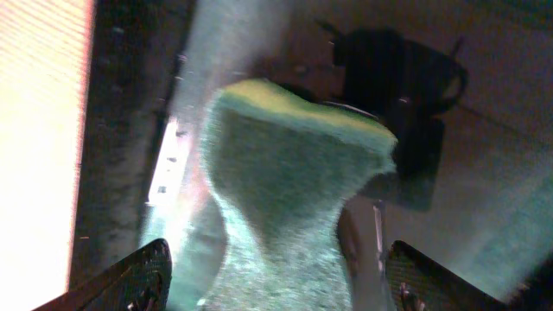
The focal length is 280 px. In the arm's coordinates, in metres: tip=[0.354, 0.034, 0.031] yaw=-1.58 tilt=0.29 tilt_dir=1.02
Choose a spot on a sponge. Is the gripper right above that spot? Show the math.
Sponge: pixel (292, 151)
Spot straight below the gripper: (297, 204)
Gap right in the picture ≈ 0.005 m
Gap up in the picture ≈ 0.036 m
Picture right, in the arm's axes = (cos(yaw), sin(yaw)) = (cos(-1.58), sin(-1.58)) = (-0.009, -1.000)
Picture up, in the arm's axes = (-sin(yaw), cos(yaw)) = (1.000, -0.009)
Move = gap right × picture right + gap up × picture up = 0.005 × (-0.009, -1.000) + 0.036 × (1.000, -0.009) = (0.036, -0.005) m
Target = tip + move = (0.354, 0.034) + (0.036, -0.005) = (0.390, 0.029) m
Length of the move = √(0.036² + (-0.005)²) = 0.036 m
Lined up (within 0.02 m)? 0.036 ≥ 0.02, so no
